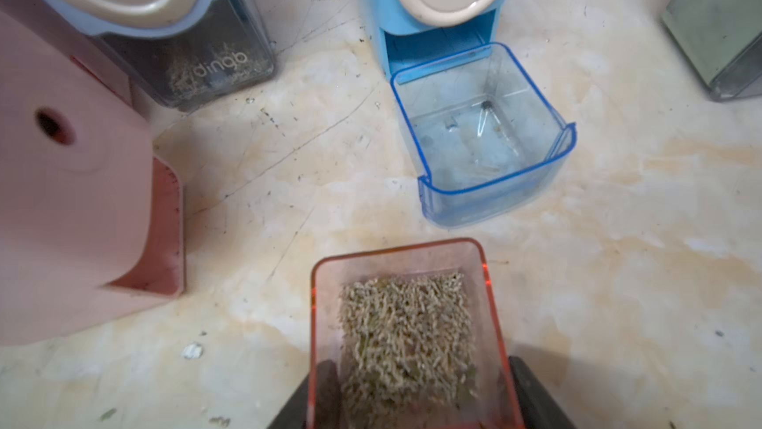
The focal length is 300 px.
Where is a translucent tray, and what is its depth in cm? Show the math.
Location: (489, 140)
Endpoints: (463, 52), (511, 207)
Size in the image = √((511 - 463)² + (207 - 52)²) = 162 px
Real size ≈ 7.5 cm
Depth = focal length · real size / size in the image = 300 · 7.5 / 162 = 13.9 cm
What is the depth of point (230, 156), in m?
0.136
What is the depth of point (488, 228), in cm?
11.9
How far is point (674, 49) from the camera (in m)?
0.151
